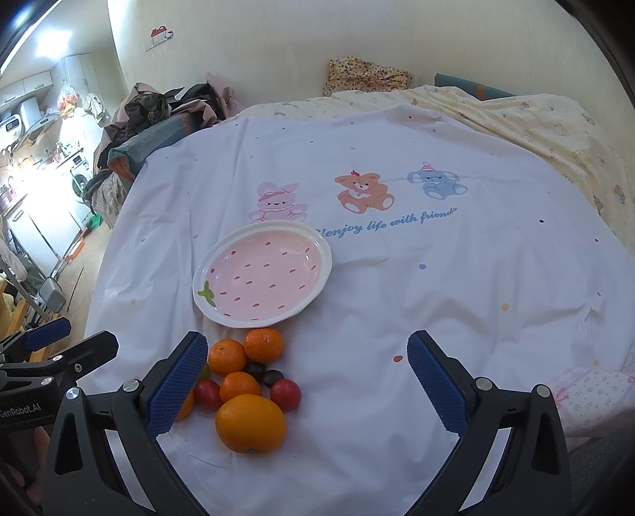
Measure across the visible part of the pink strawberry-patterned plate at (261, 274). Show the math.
Physical size ≈ 19.8 cm
Edges: (195, 302), (328, 246)
Apparent size = √((328 − 195)² + (302 − 246)²) = 144 px
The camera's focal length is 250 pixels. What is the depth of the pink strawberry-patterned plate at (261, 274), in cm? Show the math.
Distance = focal length × physical size ÷ apparent size = 250 × 19.8 ÷ 144 = 34.4 cm
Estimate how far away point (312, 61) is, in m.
1.183
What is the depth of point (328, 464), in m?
0.157
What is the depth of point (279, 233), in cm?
39.0
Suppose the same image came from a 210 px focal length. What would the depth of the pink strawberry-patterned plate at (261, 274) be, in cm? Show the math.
Distance = focal length × physical size ÷ apparent size = 210 × 19.8 ÷ 144 = 28.9 cm
